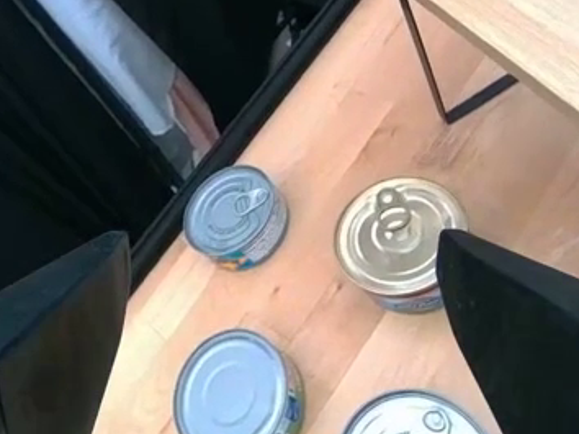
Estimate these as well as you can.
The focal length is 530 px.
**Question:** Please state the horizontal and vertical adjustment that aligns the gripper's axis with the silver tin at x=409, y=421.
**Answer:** right 3.6 inches; down 7.1 inches

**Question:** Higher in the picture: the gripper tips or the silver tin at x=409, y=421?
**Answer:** the gripper tips

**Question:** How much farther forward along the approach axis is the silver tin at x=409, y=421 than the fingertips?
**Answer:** 5.2 inches

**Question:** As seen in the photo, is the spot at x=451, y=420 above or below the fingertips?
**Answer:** below

